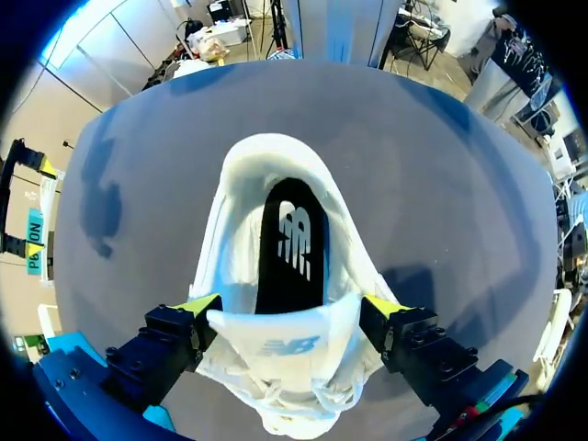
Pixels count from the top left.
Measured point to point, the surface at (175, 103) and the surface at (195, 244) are 10.1 inches apart.
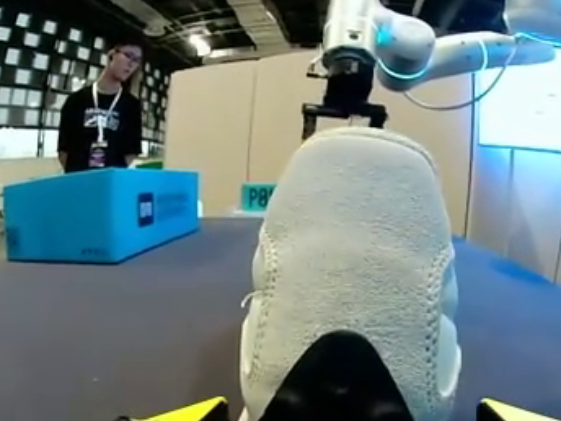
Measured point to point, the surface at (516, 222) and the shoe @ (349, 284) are 95.0 inches apart.
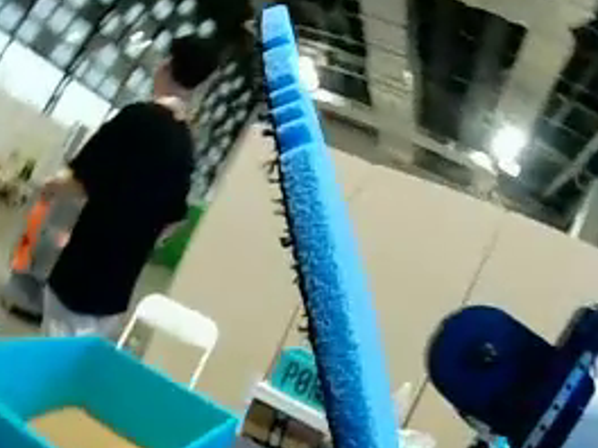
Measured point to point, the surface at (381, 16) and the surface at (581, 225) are 154.2 inches apart.
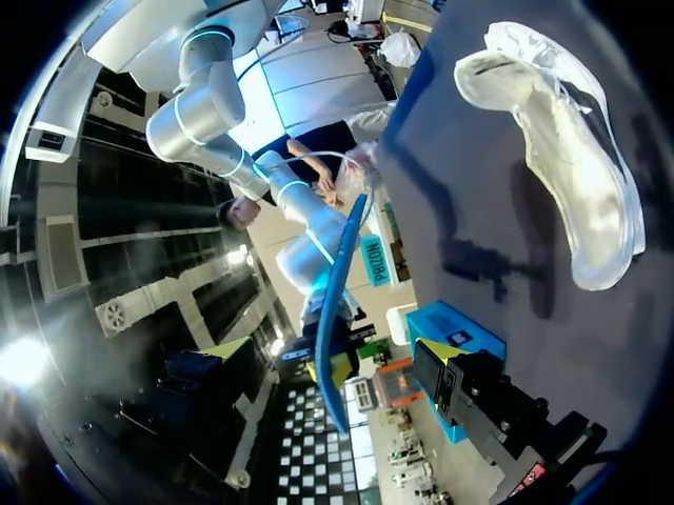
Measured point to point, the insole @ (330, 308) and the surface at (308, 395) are 303.6 inches apart.
